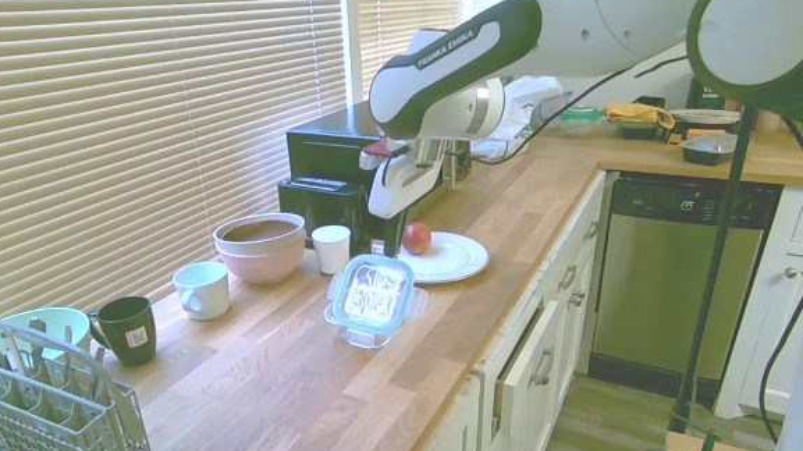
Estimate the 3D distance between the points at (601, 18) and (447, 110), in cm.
21.2
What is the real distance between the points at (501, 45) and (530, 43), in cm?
2.7
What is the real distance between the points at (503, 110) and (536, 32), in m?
0.193
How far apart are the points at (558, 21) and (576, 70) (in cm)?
5.2
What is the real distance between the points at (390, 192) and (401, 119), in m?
0.140
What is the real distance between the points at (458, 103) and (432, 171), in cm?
23.4
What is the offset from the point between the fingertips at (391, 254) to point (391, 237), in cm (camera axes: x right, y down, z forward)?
-0.2, -2.6, -2.7
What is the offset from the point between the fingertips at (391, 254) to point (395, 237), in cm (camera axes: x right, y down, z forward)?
0.5, -2.6, -3.2
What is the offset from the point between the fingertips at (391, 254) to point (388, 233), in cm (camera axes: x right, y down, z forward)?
-0.6, -3.3, -2.9
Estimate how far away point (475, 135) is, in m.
0.701
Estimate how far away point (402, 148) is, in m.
0.780
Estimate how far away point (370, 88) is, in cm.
66.8
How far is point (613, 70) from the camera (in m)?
0.514
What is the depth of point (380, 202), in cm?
76.9
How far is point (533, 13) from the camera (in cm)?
49.3
